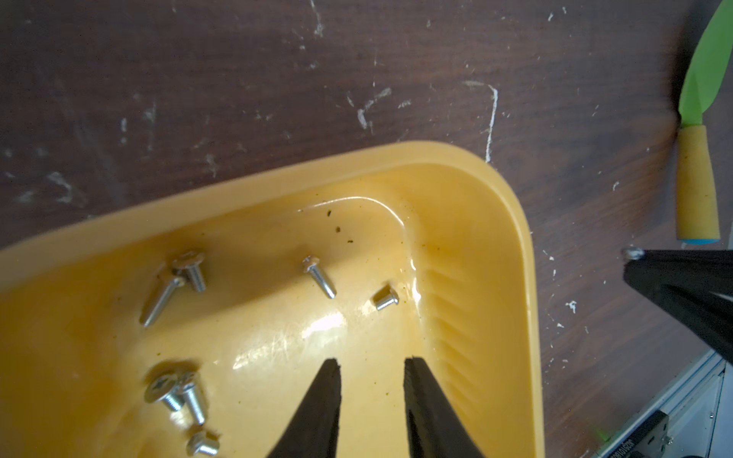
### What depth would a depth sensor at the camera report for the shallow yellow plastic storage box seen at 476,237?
10.7 cm

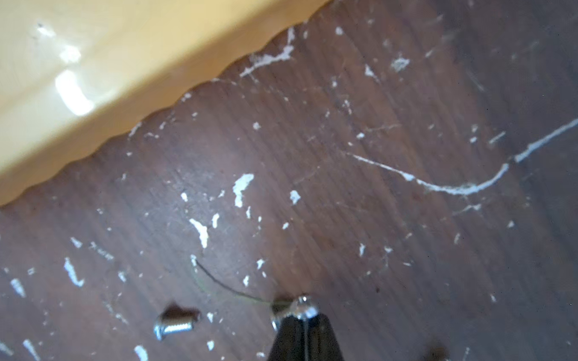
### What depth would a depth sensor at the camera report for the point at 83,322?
11.9 cm

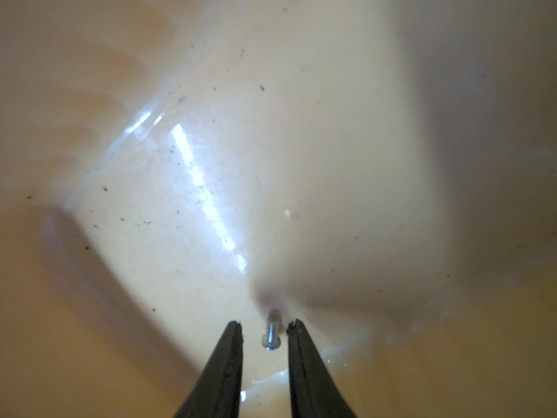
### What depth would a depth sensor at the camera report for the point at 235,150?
8.8 cm

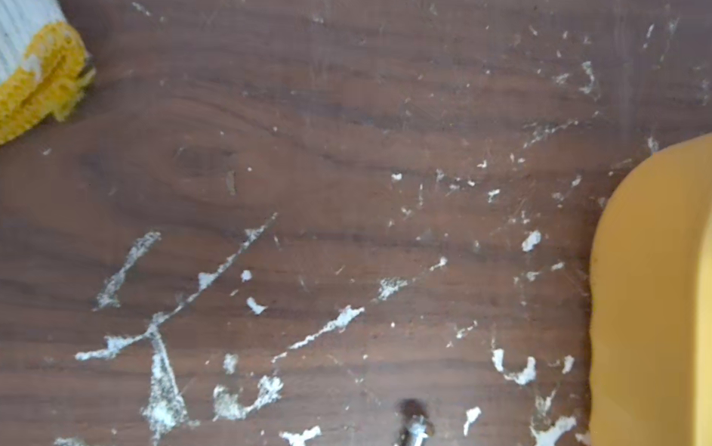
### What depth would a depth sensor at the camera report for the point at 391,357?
16.3 cm

